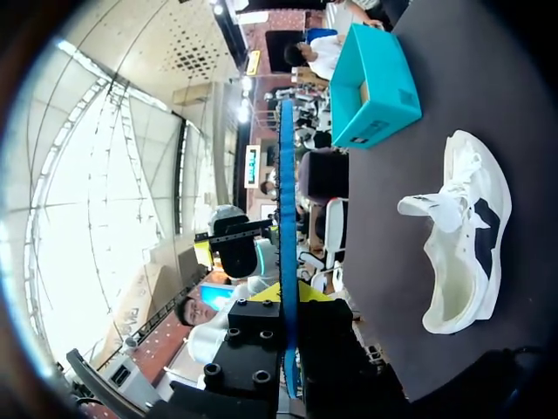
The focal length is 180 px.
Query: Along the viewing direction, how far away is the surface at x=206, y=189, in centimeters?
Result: 612.5 centimeters.
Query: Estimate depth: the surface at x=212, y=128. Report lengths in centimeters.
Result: 548.0 centimeters.
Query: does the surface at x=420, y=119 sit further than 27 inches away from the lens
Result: No.
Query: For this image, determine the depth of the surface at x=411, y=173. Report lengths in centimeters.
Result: 37.1 centimeters.
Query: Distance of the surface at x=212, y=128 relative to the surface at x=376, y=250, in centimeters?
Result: 656.2 centimeters.
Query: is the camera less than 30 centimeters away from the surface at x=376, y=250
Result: No.
